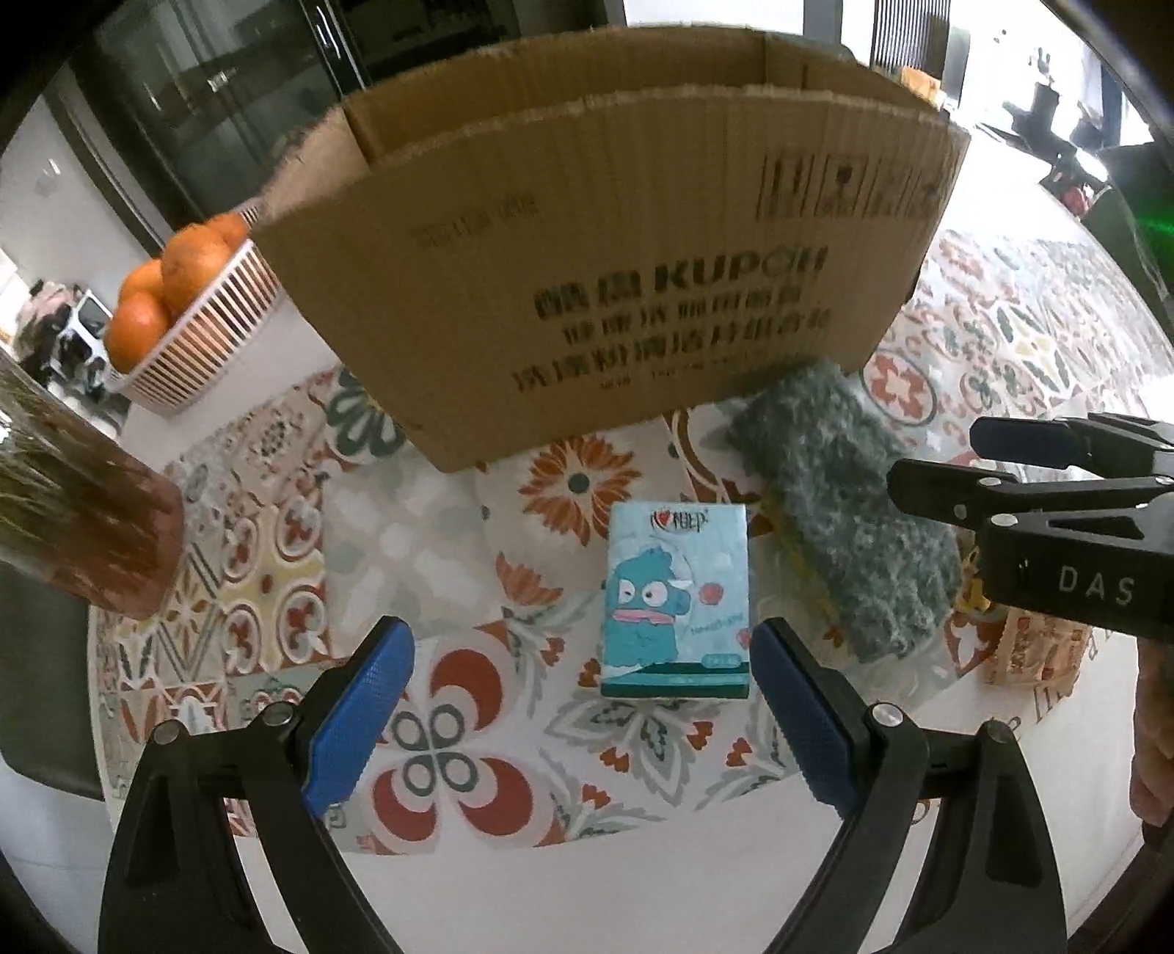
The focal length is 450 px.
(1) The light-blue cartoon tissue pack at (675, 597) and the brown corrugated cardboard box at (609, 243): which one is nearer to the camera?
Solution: brown corrugated cardboard box
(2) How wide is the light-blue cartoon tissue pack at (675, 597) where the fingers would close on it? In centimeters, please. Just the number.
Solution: 5.2
